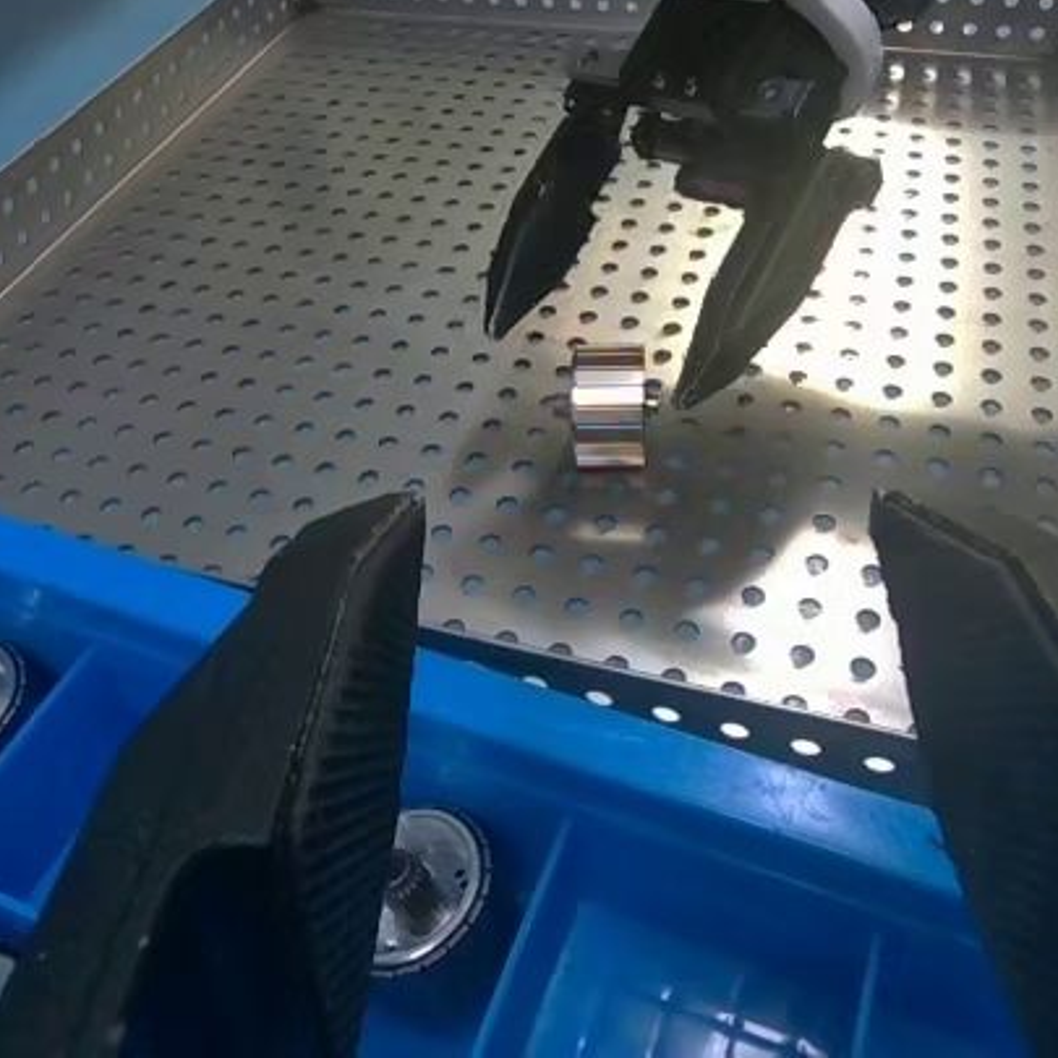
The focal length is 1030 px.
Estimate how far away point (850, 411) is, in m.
0.310
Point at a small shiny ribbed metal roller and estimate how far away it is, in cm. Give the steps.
Location: (615, 403)
Edge pixels: (613, 346), (613, 468)
Size in pixels = 468 - 346 = 122 px
Real size ~ 3.5 cm
Distance = focal length * real size / size in pixels = 1030 * 3.5 / 122 = 29.5 cm
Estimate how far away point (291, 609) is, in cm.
7.8
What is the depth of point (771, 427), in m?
0.308
